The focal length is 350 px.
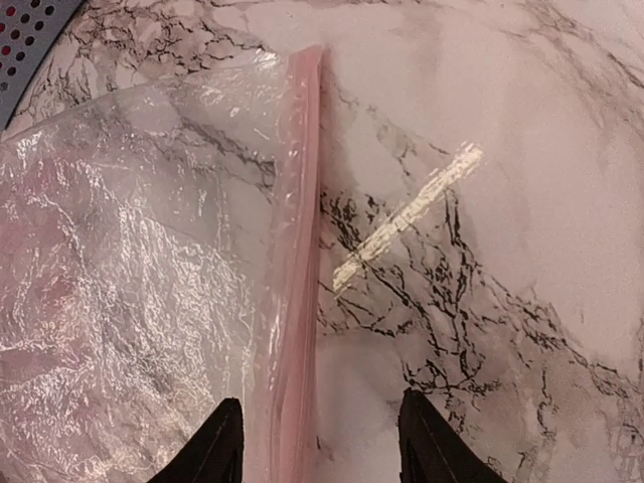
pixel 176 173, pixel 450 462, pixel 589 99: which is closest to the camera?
pixel 450 462

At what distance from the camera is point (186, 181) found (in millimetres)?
152

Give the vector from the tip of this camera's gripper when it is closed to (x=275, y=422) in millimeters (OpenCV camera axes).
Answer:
(-18, 27, 41)

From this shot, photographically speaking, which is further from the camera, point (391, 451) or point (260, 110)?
point (260, 110)

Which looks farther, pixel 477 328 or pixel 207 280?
pixel 207 280

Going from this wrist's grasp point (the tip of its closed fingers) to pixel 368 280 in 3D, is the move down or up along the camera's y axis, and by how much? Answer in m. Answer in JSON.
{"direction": "up", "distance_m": 0.036}

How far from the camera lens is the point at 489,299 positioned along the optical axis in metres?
0.115

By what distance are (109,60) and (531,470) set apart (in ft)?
1.043

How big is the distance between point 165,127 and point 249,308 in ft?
0.325

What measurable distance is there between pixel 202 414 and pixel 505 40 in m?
0.217

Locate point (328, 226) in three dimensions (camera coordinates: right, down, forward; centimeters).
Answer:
(0.6, -0.4, 13.3)

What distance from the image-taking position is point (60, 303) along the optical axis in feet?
0.544

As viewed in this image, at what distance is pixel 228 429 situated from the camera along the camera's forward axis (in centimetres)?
8.1

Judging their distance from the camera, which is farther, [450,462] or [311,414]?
[311,414]

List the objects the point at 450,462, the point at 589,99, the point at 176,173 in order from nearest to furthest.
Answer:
the point at 450,462 → the point at 589,99 → the point at 176,173

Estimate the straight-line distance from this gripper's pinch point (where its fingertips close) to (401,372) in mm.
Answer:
43

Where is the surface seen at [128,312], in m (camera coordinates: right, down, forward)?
(-0.096, 0.038, 0.159)

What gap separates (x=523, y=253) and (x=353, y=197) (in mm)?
68

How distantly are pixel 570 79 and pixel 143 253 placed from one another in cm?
21.1

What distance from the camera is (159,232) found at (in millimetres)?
155

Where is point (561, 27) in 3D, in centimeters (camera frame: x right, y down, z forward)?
(11.1, -9.5, 10.8)

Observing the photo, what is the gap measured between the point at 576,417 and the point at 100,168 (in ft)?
0.870

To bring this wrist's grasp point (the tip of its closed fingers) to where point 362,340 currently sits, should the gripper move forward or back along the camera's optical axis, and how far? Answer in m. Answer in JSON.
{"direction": "forward", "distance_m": 0.033}

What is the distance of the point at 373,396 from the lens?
124 mm

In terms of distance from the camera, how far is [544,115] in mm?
111

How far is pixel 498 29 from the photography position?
116mm

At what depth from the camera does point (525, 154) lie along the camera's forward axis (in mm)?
113
